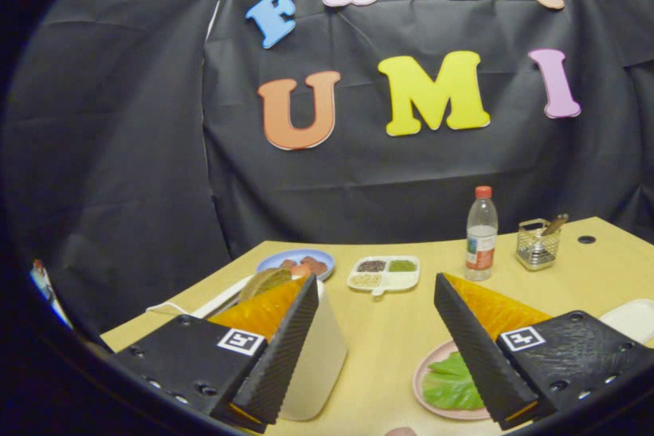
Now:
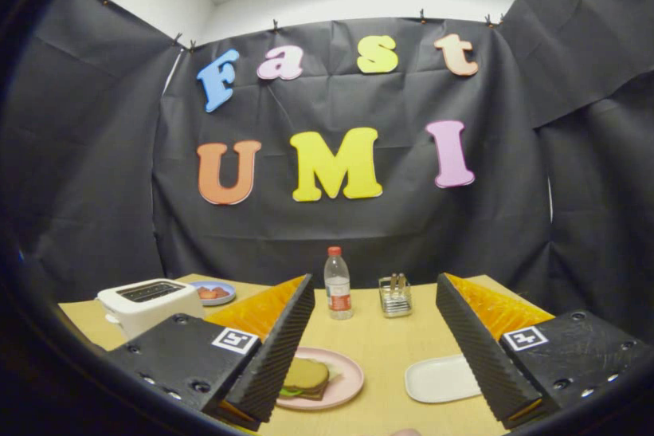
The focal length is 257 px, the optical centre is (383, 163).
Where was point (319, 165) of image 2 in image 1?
[417, 92]
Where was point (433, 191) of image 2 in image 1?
[543, 122]
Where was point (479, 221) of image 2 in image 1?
[582, 158]
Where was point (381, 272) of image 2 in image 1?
hidden
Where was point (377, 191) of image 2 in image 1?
[485, 121]
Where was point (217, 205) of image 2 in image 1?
[291, 150]
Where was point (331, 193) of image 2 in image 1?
[433, 124]
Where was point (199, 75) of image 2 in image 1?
[249, 13]
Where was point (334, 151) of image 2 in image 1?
[433, 76]
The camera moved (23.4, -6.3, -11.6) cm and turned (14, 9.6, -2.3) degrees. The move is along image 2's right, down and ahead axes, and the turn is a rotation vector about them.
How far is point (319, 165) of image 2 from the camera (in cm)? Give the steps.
Match in image 1: (417, 92)
Lens distortion: too large to triangulate
Depth: about 100.1 cm
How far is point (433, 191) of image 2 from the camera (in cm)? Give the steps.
Match in image 1: (543, 122)
Lens distortion: too large to triangulate
Depth: about 98.7 cm
